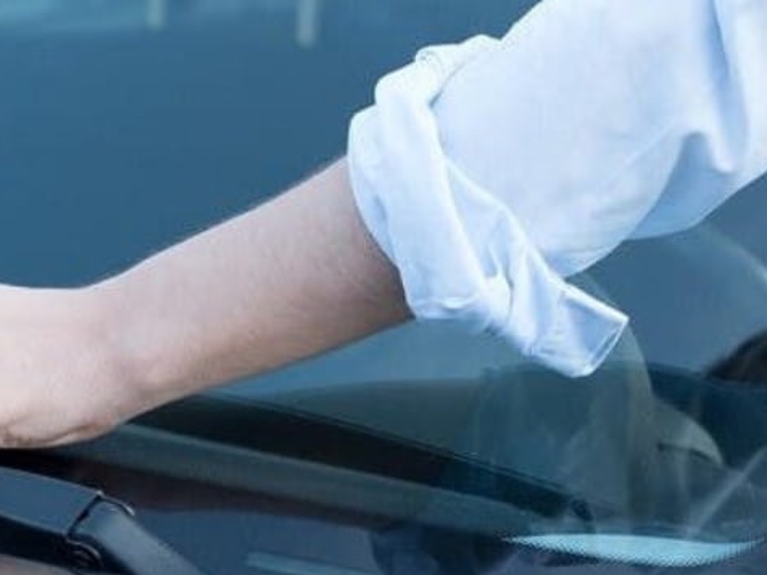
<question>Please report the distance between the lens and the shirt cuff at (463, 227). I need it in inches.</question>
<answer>It's about 64.7 inches away.</answer>
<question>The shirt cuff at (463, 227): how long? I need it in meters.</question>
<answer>It's 0.127 meters long.</answer>
